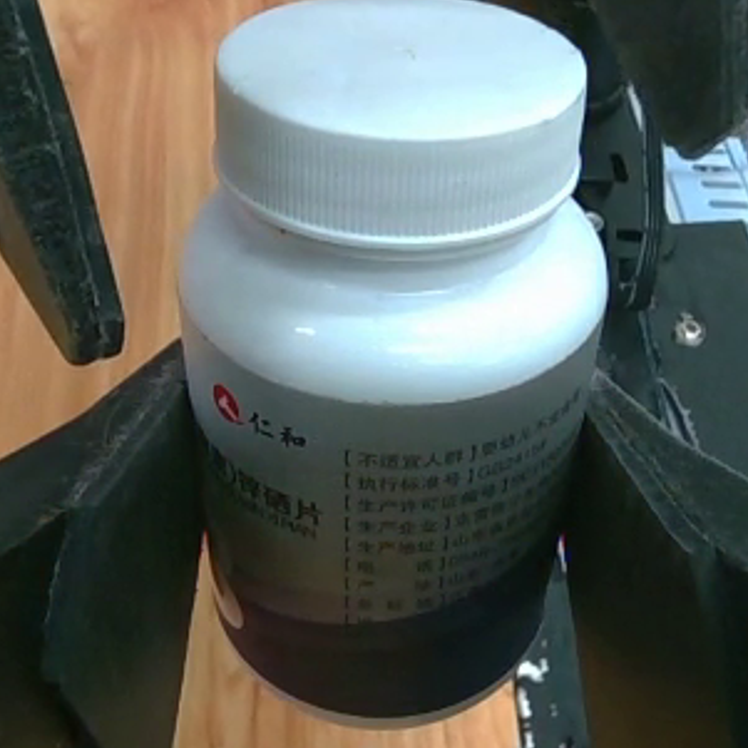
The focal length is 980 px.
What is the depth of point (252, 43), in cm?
9.9
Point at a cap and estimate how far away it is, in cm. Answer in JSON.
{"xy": [386, 120], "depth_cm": 8.6}
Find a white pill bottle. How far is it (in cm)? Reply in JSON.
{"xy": [396, 287], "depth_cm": 9.4}
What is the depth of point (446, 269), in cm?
9.4
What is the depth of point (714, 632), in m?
0.074
